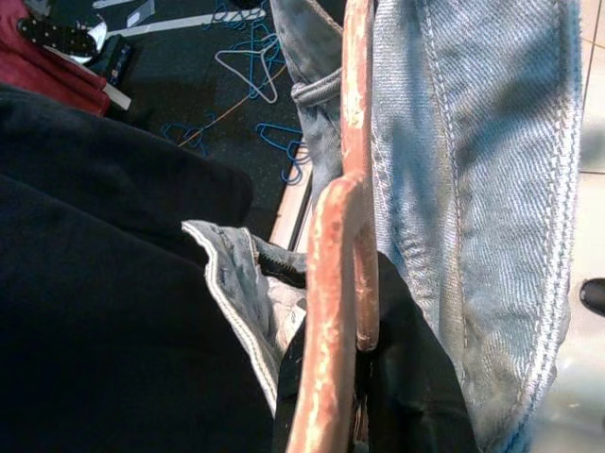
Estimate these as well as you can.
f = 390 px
the depth at the surface at x=440, y=287? Round it. Don't use digits.
five inches
Say the depth of the surface at x=423, y=102. Round it. Don't use digits.
five inches
Can you see whether the surface at x=286, y=50 or the surface at x=513, y=169 is farther from the camera?
the surface at x=286, y=50
Camera-to-surface at x=433, y=230 range? Round it. Don't use digits.
five inches
Tell me the distance from the viewpoint to the surface at x=444, y=54. Round it. Don't use digits.
four inches
Are the camera and the surface at x=434, y=390 separated by more than 5 inches? (yes/no)
no
